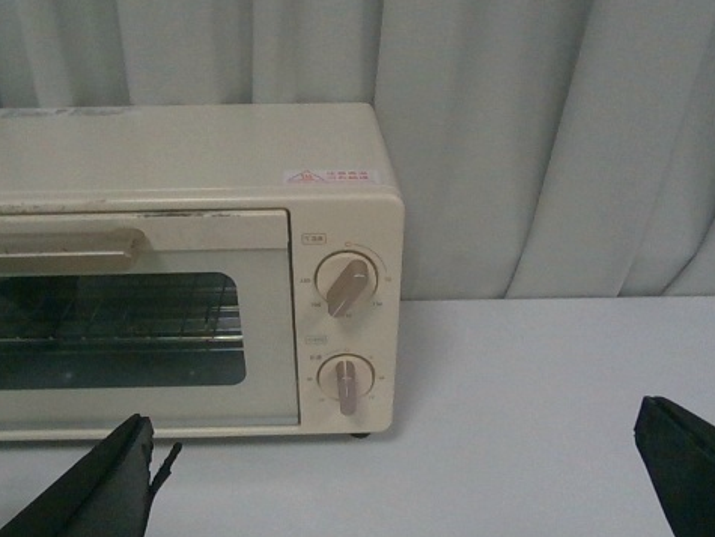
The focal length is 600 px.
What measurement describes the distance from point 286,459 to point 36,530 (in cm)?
37.6

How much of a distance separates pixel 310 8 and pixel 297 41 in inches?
1.04

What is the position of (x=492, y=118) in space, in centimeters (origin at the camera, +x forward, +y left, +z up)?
(51.5, -11.4, 12.7)

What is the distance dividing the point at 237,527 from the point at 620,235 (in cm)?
42.0

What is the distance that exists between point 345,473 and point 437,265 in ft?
0.809

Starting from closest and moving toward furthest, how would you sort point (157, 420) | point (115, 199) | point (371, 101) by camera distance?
1. point (115, 199)
2. point (157, 420)
3. point (371, 101)

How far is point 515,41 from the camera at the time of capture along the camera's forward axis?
48.5 cm

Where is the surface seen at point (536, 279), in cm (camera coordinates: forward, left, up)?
(60.6, -17.7, -1.1)

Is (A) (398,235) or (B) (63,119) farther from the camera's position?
(B) (63,119)

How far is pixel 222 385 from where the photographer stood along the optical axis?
1.277ft

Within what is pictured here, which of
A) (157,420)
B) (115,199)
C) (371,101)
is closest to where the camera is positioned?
(115,199)

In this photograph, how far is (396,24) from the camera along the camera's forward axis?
459 millimetres

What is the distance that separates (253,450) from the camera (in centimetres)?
43.6

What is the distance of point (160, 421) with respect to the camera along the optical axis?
402 mm

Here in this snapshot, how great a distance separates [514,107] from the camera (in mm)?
512

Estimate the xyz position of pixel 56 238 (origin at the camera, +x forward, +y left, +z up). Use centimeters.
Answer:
(31.4, 16.2, 1.6)

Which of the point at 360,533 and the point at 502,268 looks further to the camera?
the point at 502,268

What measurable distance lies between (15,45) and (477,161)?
39.8 cm

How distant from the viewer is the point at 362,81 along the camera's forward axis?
499mm

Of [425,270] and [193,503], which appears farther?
[425,270]

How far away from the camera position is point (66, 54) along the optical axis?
18.29 inches

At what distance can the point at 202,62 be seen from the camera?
1.546ft
